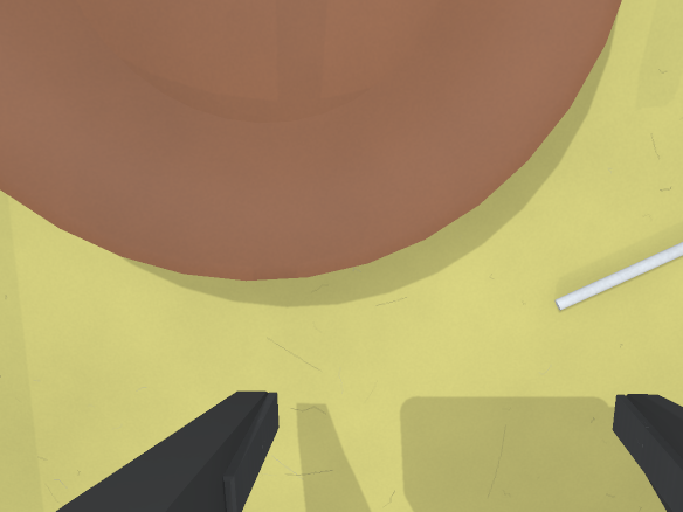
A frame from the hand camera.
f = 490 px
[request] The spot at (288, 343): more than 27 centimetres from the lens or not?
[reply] no
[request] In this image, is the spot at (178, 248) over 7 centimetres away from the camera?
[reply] yes
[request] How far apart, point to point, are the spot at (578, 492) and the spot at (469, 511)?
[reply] 3.3 centimetres
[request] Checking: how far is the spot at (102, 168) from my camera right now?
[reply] 11.6 centimetres
